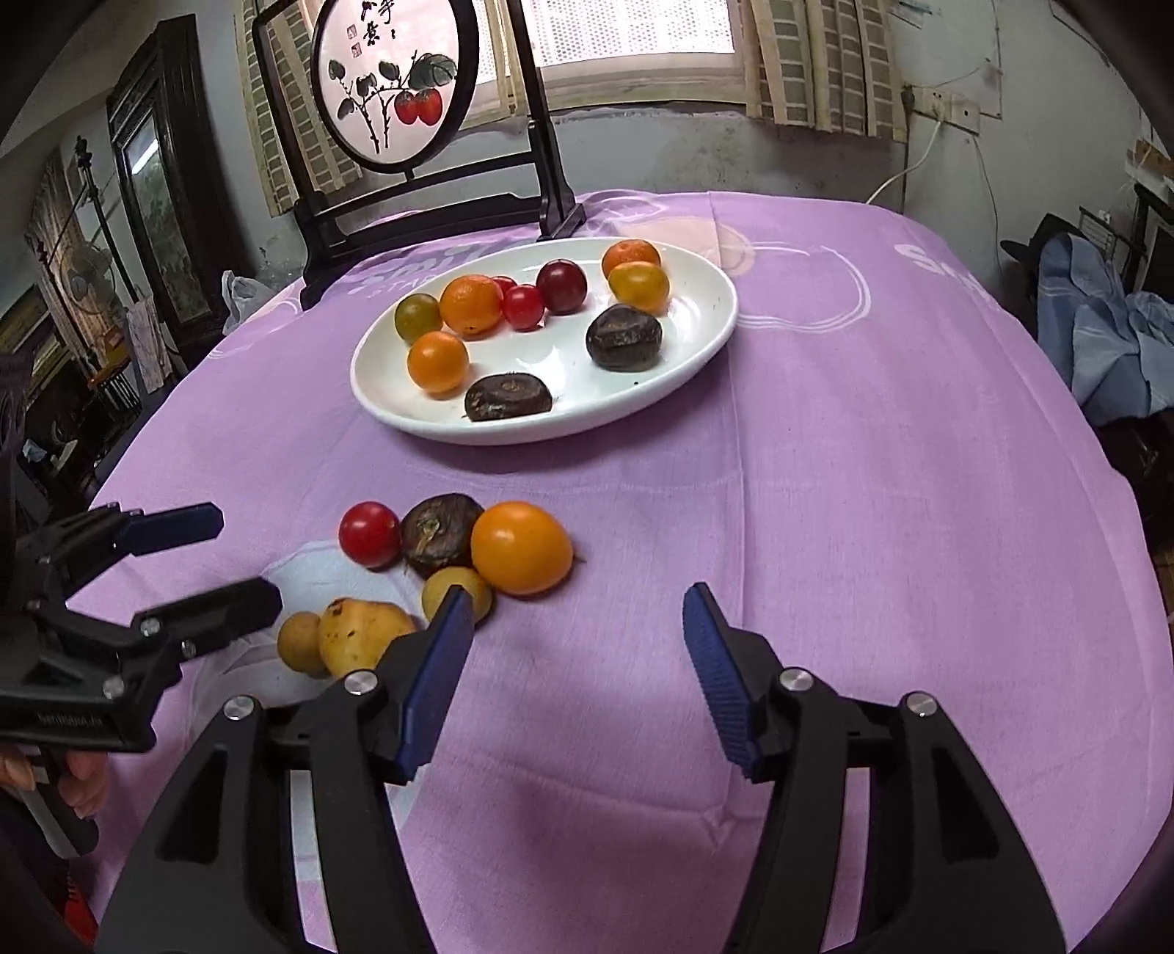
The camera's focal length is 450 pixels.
**From the wrist camera view, can you tell which is longer in reality, the dark fruit at (625, 336) or the red tomato at (368, 531)? Return JSON.**
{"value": "dark fruit"}

**quick one: does the dark fruit at (625, 336) move right or left to get to the red tomato at (368, 531)? Return JSON.**
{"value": "left"}

**In the picture, would the white plate at (580, 412) be moved right or left to get to the red tomato at (368, 531)? Return JSON.**
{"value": "left"}

**Which direction on screen, down or up, brings the dark fruit at (625, 336) to the red tomato at (368, 531)? Return JSON.**
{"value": "down"}

